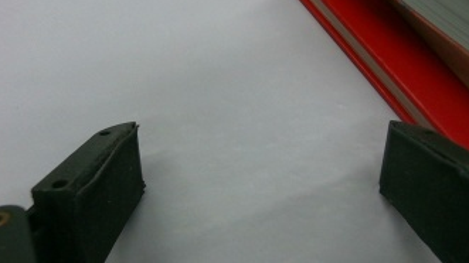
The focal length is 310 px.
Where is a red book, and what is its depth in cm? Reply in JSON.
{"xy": [431, 99], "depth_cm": 10.4}
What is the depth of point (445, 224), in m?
0.07
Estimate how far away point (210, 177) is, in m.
0.10
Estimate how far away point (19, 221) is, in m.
0.06
